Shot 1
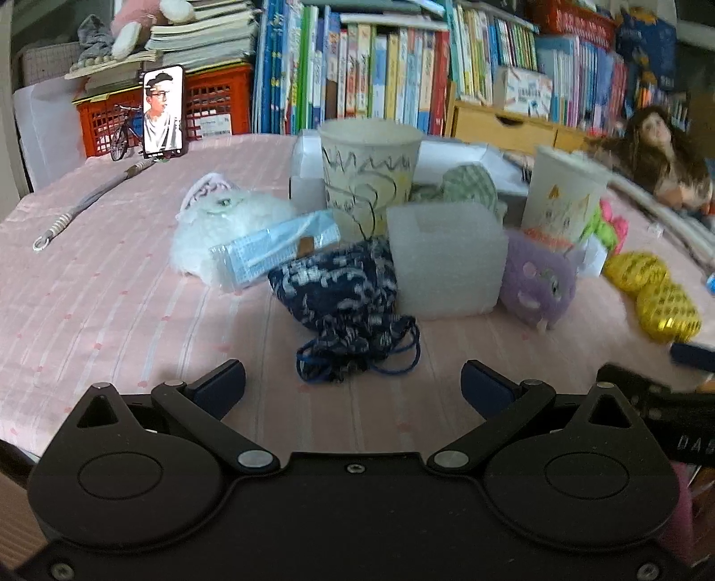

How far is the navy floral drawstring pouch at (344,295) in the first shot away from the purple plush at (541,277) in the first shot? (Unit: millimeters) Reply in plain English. Taking depth into account, the navy floral drawstring pouch at (344,295) in the first shot and the purple plush at (541,277) in the first shot are 118 mm apart.
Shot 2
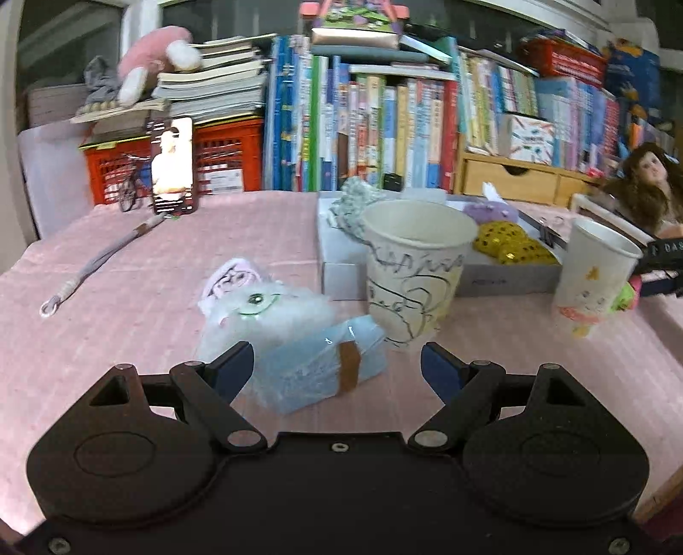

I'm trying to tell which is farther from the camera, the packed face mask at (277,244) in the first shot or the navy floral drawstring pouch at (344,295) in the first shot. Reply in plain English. Given the packed face mask at (277,244) in the first shot and the navy floral drawstring pouch at (344,295) in the first shot, the farther one from the lens is the packed face mask.
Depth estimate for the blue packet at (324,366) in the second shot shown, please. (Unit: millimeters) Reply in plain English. The camera sees the blue packet at (324,366) in the second shot shown at a depth of 170 mm.
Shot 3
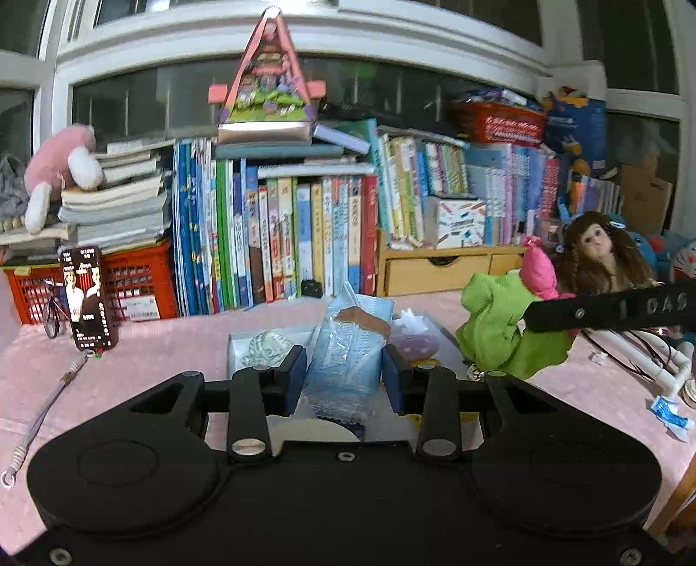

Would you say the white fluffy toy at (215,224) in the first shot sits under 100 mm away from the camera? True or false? False.
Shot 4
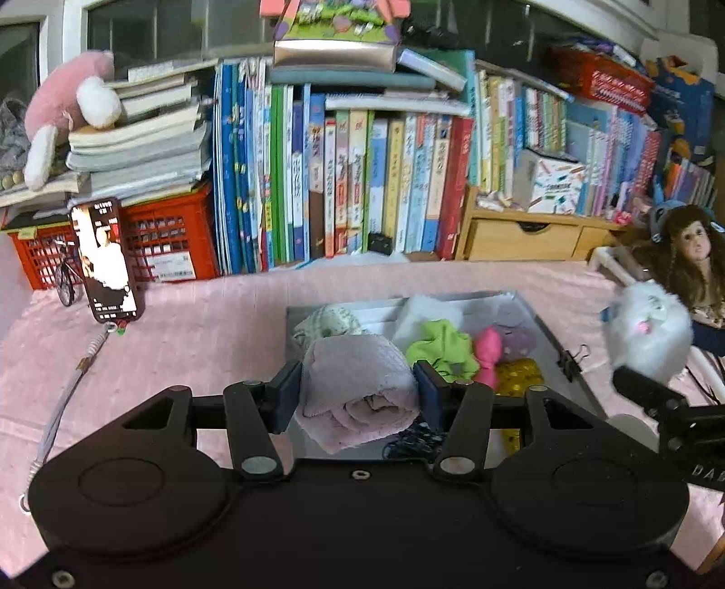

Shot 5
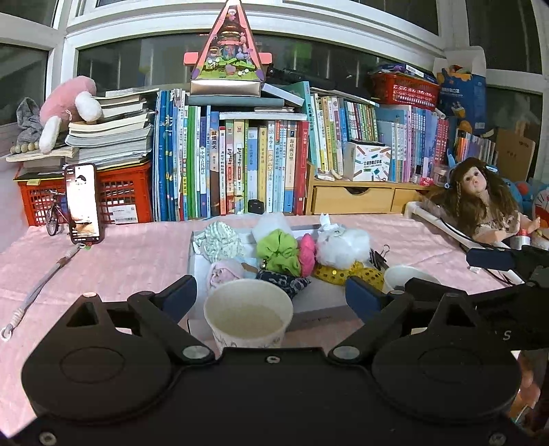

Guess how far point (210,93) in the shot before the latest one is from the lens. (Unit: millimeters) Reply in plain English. Looking through the camera, point (210,93) in the shot before the latest one is about 332 mm away.
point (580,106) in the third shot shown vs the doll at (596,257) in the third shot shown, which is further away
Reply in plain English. Comparing the doll at (596,257) in the third shot shown and point (580,106) in the third shot shown, the more distant object is point (580,106) in the third shot shown.
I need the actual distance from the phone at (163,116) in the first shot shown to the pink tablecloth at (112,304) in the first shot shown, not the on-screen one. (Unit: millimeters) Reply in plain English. Measured point to point, the phone at (163,116) in the first shot shown and the pink tablecloth at (112,304) in the first shot shown are 411 mm apart.
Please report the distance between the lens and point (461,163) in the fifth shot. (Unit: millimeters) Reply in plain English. From where the picture was taken, point (461,163) in the fifth shot is about 509 mm away.
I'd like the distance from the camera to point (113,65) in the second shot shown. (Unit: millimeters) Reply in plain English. The picture puts point (113,65) in the second shot shown at a depth of 475 mm.
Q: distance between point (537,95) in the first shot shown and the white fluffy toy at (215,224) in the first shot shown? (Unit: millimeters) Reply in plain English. A string stretched from point (537,95) in the first shot shown to the white fluffy toy at (215,224) in the first shot shown would measure 673 mm.
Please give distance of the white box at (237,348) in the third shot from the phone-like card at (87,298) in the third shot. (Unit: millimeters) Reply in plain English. Straight-line distance, the white box at (237,348) in the third shot to the phone-like card at (87,298) in the third shot: 259 mm.
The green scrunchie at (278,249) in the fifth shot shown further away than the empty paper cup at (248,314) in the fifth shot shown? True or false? True.
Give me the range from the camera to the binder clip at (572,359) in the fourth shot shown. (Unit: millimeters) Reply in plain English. Looking through the camera, the binder clip at (572,359) in the fourth shot shown is about 316 mm away.
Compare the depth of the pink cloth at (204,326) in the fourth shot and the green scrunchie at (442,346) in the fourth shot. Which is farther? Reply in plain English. When the pink cloth at (204,326) in the fourth shot and the green scrunchie at (442,346) in the fourth shot are compared by camera distance, the farther is the pink cloth.
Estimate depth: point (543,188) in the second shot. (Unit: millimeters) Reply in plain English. The camera is separated from point (543,188) in the second shot by 571 mm.
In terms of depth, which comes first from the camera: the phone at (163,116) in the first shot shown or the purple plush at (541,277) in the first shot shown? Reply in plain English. Between the phone at (163,116) in the first shot shown and the purple plush at (541,277) in the first shot shown, the one closer to the camera is the purple plush.
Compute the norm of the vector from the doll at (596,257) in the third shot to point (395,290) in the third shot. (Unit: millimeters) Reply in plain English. The distance of the doll at (596,257) in the third shot from point (395,290) in the third shot is about 399 mm.
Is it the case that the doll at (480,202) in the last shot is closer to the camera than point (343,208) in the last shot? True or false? True.
